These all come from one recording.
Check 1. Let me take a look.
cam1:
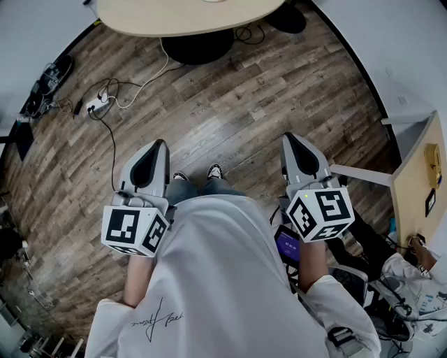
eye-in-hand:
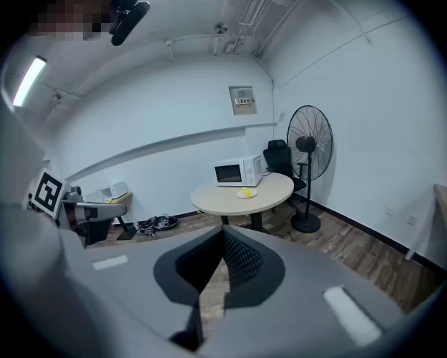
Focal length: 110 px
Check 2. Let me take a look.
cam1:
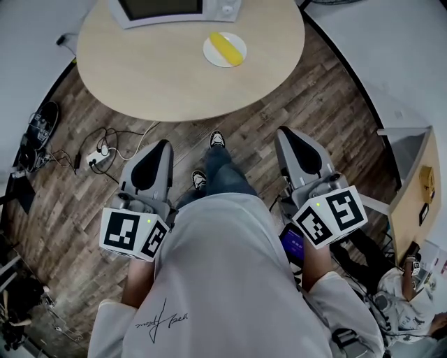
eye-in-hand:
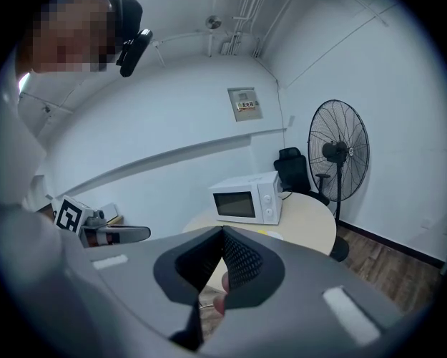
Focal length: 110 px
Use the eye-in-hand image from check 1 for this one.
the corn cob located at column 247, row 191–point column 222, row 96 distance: 1.71 m.
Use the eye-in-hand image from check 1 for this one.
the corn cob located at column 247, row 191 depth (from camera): 0.78 m.
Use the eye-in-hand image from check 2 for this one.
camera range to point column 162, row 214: 1.55 m.
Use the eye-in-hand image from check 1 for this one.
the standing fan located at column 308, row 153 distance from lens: 1.00 m.
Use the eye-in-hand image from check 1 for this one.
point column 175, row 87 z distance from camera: 1.41 m.
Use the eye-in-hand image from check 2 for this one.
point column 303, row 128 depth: 1.25 m.
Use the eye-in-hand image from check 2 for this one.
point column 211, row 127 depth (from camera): 1.38 m.
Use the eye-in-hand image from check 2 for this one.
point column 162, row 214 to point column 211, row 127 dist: 1.51 m.
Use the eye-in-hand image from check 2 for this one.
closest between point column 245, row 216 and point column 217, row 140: Point column 245, row 216.
